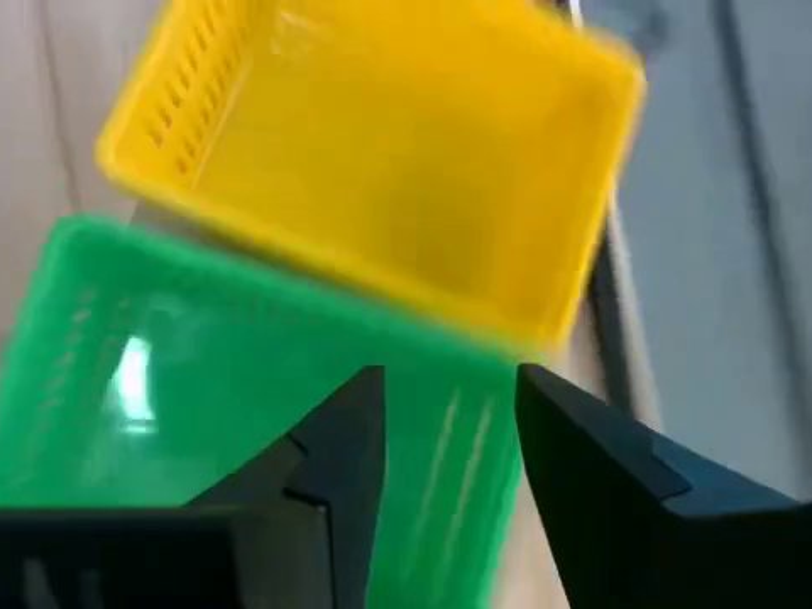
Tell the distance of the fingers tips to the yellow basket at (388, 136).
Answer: 165 mm
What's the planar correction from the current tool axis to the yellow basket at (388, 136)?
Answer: 22 mm to the left, then 40 mm up
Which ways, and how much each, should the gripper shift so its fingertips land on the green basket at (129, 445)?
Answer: 110 mm to the left, then 58 mm down, then 67 mm forward
